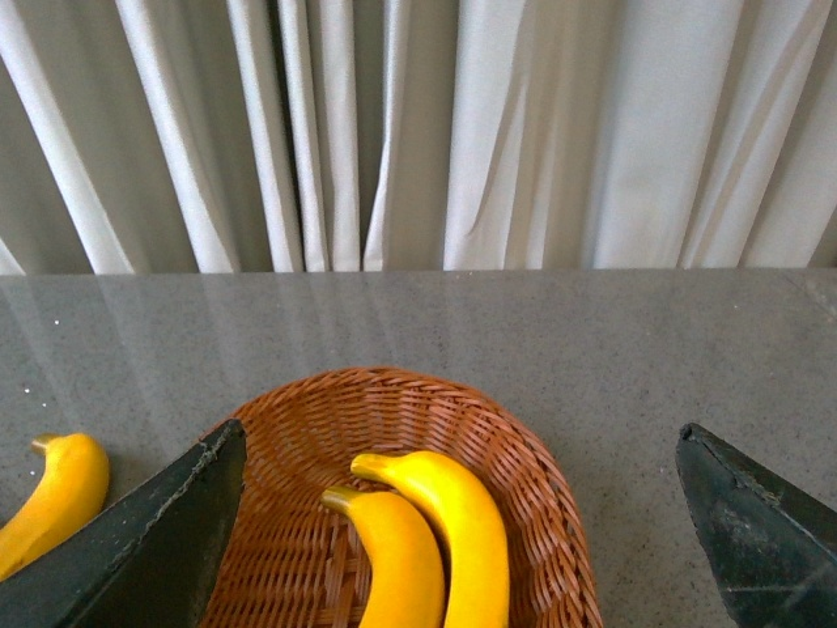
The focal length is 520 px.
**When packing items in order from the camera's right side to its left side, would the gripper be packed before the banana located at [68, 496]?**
yes

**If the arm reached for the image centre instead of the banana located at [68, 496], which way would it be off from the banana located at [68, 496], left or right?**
right

